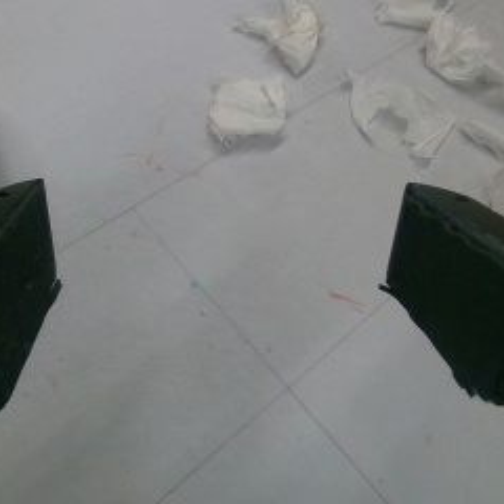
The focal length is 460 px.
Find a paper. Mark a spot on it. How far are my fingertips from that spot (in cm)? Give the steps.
Where the fingertips would meet: at (215, 232), depth ≈ 10.8 cm
Paper: at (253, 101), depth ≈ 22.1 cm
Forward = object depth - fingertip depth = 22.1 - 10.8 = 11.3 cm
Right of the fingertips ≈ 2.3 cm
Down from the fingertips ≈ -6.9 cm
Straight-line distance = √(forward² + right² + down²) = √(11.3² + 2.3² + (-6.9)²) = 13.4 cm
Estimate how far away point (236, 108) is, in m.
0.219
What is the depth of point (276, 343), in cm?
16.3
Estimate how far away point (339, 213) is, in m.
0.192
